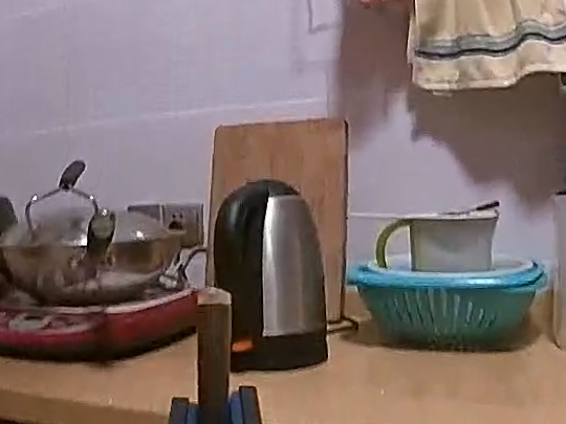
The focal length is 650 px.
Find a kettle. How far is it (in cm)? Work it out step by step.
Location: (266, 251)
Endpoints: (214, 281), (322, 269)
Size in pixels = sqrt((322 - 214)**2 + (281 - 269)**2) = 109 px
Actual size ~ 14.0 cm
Distance = focal length * actual size / size in pixels = 650 * 14.0 / 109 = 83.5 cm
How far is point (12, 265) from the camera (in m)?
0.955
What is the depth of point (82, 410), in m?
0.683
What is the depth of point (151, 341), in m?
0.912
